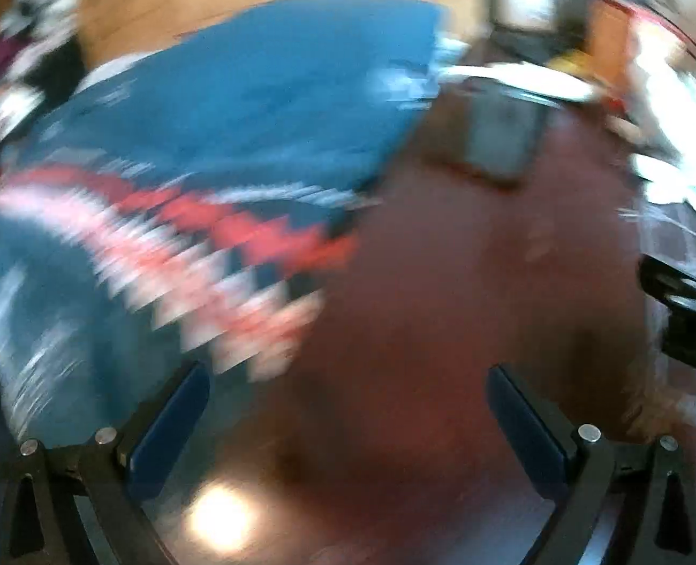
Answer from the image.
> What distance separates the spot at pixel (504, 92) from the camera in cm?
31.9 cm
> What distance separates the spot at pixel (516, 198) from the camera in cm?
22.5 cm
> What distance separates the spot at pixel (149, 88) from the camera in cm?
39.5 cm
